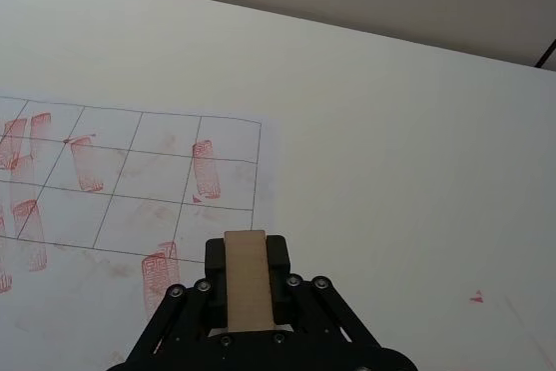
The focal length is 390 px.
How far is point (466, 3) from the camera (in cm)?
32.0
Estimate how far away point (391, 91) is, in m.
0.277
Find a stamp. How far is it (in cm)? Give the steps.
Position in the image: (249, 295)
Opposite edges: (225, 282), (269, 280)
Apparent span = sqrt((269 - 225)**2 + (282 - 280)**2) = 44 px
Physical span ~ 1.8 cm
Distance = focal length * physical span / apparent span = 390 * 1.8 / 44 = 16.0 cm
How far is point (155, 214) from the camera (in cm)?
22.0
